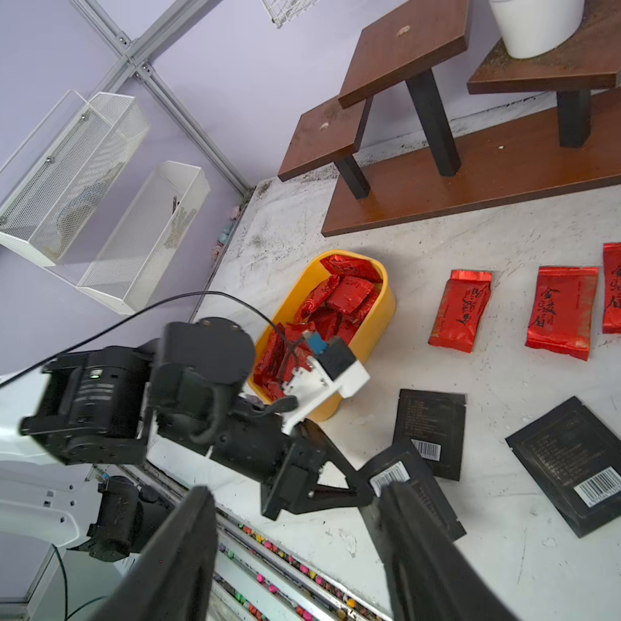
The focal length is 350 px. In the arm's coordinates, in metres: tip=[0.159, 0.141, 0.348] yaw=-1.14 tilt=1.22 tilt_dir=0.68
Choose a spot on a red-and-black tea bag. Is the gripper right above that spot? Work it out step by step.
Red-and-black tea bag: pixel (468, 285)
Where the gripper would land: (509, 577)
Error right in the image ≈ 0.052 m (measured in the arm's xy plane; from this camera angle, the point appears left of the landing spot)
Error up in the image ≈ 0.284 m
Image right, in the arm's axes = (cos(yaw), sin(yaw)) = (cos(-1.14), sin(-1.14)) = (0.418, -0.909)
Image up, in the arm's axes = (-sin(yaw), cos(yaw)) = (0.909, 0.418)
Move = error right · image right + error up · image up = 0.052 · (0.418, -0.909) + 0.284 · (0.909, 0.418) = (0.280, 0.071) m
Goal = tip + move = (0.159, 0.141) + (0.280, 0.071) = (0.439, 0.212) m
Length of the move = √(0.280² + 0.071²) = 0.289 m
Lined up (within 0.02 m)? 0.289 ≥ 0.02, so no
